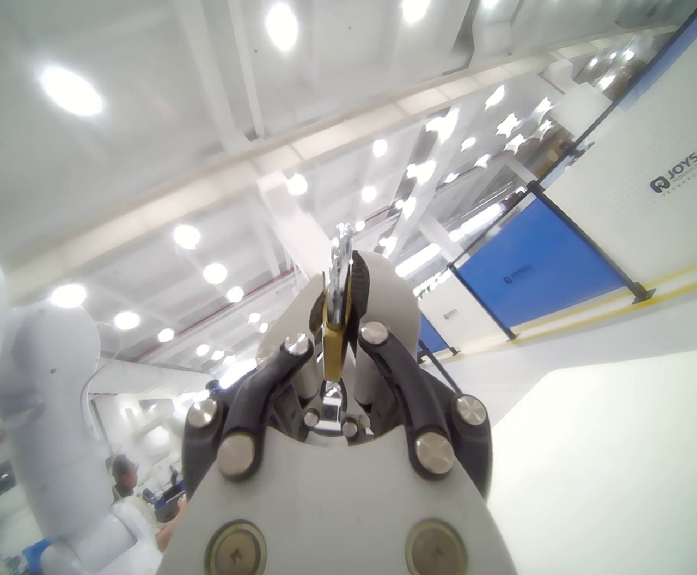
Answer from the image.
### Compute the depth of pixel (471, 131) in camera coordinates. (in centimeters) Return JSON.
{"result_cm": 566.0}

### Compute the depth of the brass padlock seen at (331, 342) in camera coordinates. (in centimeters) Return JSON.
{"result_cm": 15.8}

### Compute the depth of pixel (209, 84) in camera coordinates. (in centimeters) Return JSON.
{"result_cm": 320.9}

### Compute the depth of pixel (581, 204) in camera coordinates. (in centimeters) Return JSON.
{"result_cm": 185.1}

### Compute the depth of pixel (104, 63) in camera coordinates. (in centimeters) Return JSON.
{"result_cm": 252.2}

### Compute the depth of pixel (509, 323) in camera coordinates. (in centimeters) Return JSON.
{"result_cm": 314.9}

